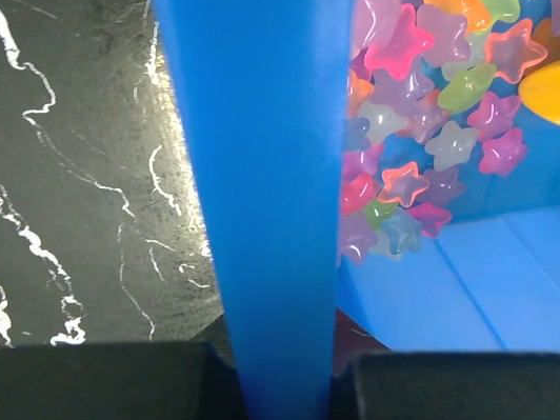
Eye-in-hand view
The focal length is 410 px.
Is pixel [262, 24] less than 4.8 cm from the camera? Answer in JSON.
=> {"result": true}
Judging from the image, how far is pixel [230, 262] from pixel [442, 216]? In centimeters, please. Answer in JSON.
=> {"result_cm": 15.8}
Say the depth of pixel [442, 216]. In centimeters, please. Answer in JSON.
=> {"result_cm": 18.0}
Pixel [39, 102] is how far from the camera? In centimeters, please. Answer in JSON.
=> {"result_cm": 19.7}
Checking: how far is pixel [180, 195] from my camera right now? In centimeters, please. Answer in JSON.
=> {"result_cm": 22.6}
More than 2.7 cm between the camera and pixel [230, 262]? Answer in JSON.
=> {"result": true}
